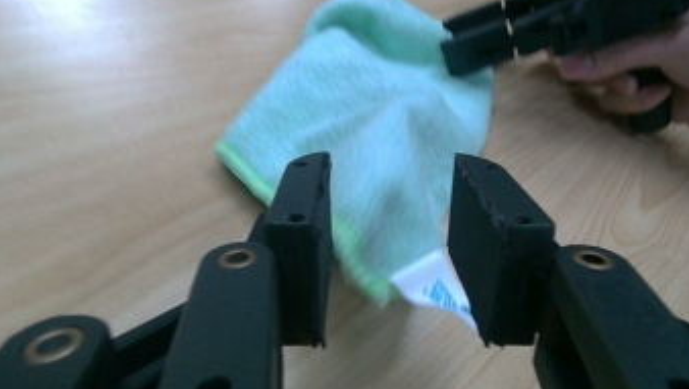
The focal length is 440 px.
(1) Can the camera see the white tag right now?
Solution: Yes
(2) distance camera the spot at column 278, row 239
Solution: 8.0cm
